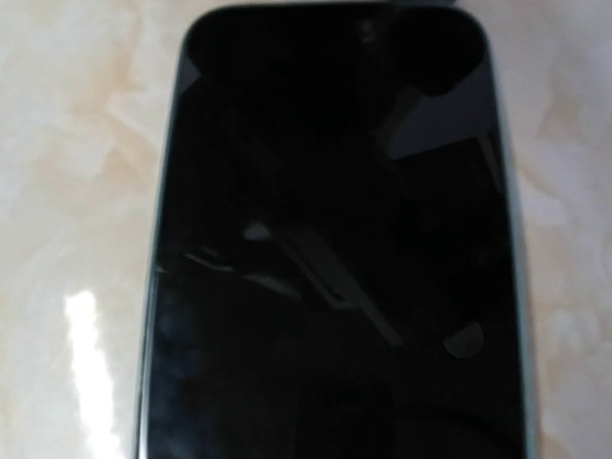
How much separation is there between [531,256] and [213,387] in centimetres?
6.9

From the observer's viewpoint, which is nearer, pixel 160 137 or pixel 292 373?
pixel 292 373

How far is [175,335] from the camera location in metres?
0.104

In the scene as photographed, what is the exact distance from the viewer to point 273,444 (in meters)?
0.097

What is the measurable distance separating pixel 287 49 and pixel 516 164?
2.26 inches

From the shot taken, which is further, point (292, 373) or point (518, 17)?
point (518, 17)

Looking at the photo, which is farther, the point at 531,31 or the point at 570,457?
the point at 531,31

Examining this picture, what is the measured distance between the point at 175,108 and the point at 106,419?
67mm

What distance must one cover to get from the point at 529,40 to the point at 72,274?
0.122m

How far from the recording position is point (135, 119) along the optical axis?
0.127 m

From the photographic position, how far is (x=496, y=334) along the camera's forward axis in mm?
100

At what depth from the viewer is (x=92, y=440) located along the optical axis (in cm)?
10.2

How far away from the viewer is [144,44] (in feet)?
0.445

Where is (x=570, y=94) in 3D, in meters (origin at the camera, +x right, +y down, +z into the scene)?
(0.064, -0.033, 0.126)

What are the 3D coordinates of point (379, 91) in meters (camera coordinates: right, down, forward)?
(0.016, -0.030, 0.118)

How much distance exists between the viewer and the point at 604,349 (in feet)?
0.344

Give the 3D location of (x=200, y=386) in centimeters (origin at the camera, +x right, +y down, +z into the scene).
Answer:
(-1.9, 2.9, 10.1)

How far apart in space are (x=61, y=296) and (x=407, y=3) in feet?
0.331

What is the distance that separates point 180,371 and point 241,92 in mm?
60

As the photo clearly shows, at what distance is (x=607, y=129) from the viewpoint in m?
0.123

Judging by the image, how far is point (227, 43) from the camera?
12.4 centimetres
